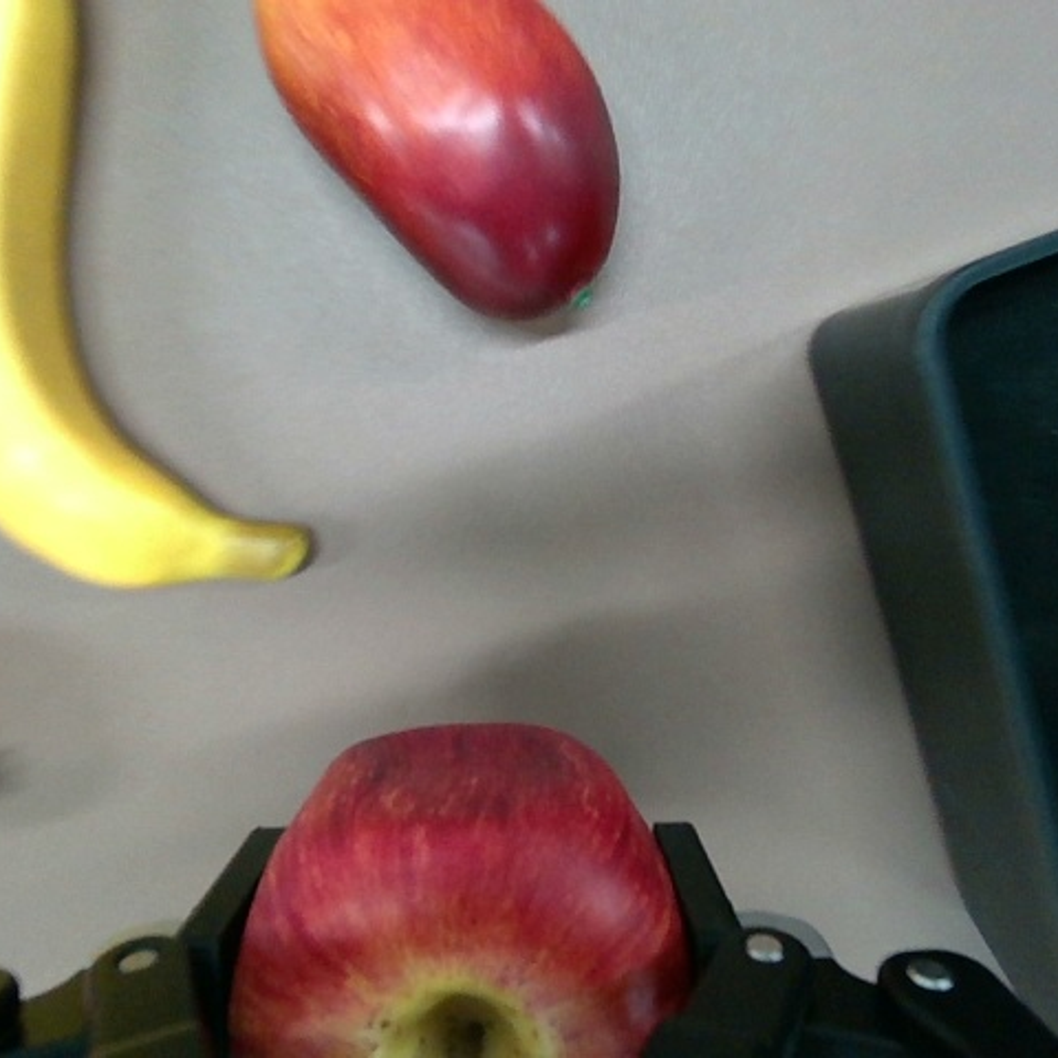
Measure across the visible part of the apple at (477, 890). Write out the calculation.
Physical size ≈ 5.9 cm
Endpoints: (258, 890), (673, 890)
Size in the image = 673 − 258 = 415 px
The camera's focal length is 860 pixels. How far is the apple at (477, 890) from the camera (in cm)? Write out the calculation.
Depth = focal length × physical size ÷ size in the image = 860 × 5.9 ÷ 415 = 12.2 cm
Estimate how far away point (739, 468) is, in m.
0.26
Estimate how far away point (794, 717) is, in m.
0.28
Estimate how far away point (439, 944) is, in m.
0.11
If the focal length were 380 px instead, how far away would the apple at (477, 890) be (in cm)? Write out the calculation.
Depth = focal length × physical size ÷ size in the image = 380 × 5.9 ÷ 415 = 5.4 cm
